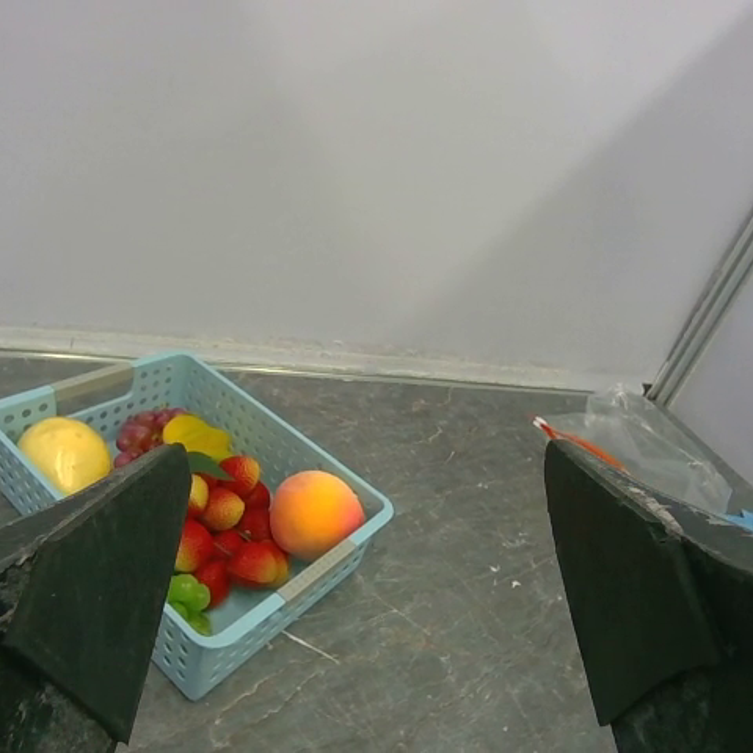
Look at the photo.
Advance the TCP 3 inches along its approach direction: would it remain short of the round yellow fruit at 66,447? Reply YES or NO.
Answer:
YES
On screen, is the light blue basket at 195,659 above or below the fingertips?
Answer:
below
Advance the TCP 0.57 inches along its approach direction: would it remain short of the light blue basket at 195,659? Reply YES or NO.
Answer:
YES
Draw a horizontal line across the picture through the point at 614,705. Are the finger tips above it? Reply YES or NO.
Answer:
YES
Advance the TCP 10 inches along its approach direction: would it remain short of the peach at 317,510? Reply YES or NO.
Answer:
NO
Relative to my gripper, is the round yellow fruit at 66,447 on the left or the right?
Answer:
left
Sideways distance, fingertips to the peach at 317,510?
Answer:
left by 4.2 centimeters
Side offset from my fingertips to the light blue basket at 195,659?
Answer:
left by 11.1 centimeters
